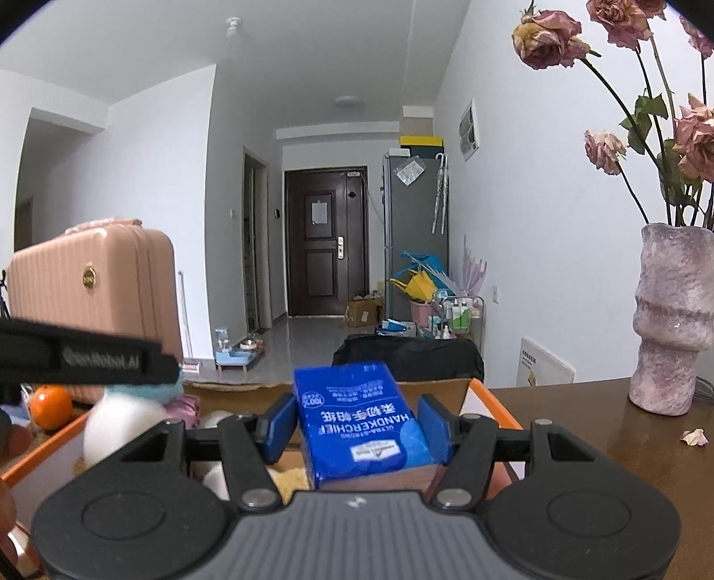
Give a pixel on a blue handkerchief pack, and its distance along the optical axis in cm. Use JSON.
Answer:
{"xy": [362, 424], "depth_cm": 12.9}

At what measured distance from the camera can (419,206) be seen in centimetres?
272.6

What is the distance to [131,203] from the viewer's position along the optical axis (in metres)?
2.352

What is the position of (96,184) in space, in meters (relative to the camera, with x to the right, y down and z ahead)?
(-2.605, -1.369, 2.317)

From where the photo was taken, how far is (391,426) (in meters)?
0.128

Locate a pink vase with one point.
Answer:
(674, 321)

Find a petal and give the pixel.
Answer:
(694, 437)

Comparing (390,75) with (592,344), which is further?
(390,75)

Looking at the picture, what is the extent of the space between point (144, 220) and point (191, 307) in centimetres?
92.0

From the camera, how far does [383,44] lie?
79.09 inches

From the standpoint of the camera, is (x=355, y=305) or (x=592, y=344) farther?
(x=355, y=305)

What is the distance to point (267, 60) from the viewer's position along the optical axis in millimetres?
2180

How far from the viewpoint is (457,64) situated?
1836 mm

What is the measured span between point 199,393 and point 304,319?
4.387m

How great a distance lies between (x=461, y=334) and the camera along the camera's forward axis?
185.1 centimetres

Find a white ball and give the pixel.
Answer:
(121, 428)

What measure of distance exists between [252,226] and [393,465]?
384.9cm

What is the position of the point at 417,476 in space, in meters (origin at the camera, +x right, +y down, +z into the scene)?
(0.022, 0.058, 0.114)

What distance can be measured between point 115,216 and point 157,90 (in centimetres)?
127.7

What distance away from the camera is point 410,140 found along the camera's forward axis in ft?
8.980
